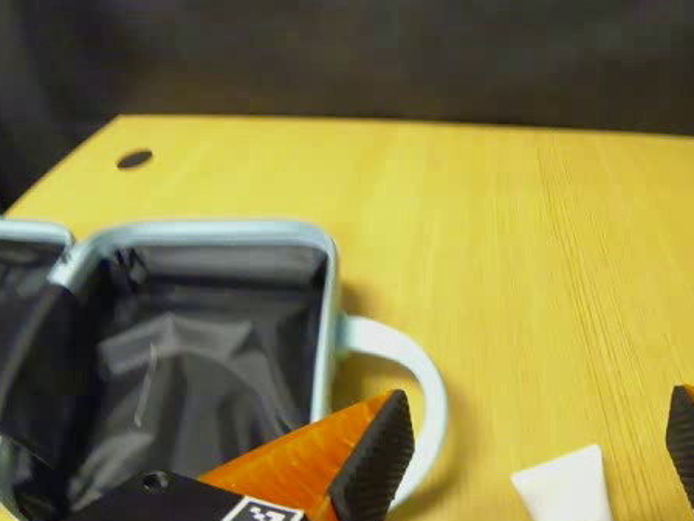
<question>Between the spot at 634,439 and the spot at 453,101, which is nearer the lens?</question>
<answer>the spot at 634,439</answer>
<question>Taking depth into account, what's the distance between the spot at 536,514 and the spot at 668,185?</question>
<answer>44.7 centimetres</answer>
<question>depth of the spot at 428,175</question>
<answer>54.8 centimetres</answer>
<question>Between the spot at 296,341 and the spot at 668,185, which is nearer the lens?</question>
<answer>the spot at 296,341</answer>
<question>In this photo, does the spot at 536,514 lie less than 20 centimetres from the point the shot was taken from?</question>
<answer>no</answer>
